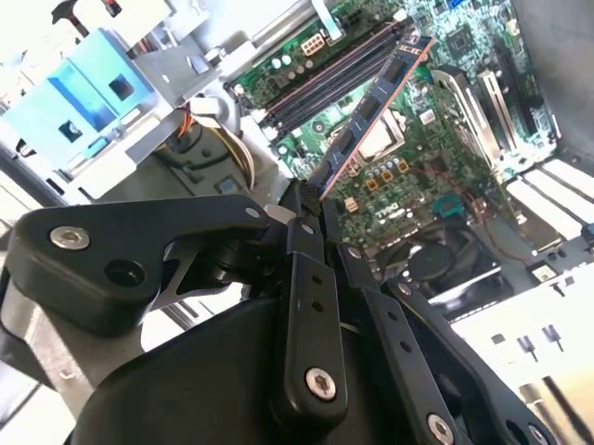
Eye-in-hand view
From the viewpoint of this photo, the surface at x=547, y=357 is 54.9 cm away.
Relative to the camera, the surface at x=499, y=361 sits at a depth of 53.9 cm.
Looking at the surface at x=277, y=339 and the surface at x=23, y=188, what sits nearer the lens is the surface at x=277, y=339.
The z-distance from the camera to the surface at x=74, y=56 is 19.2 cm.
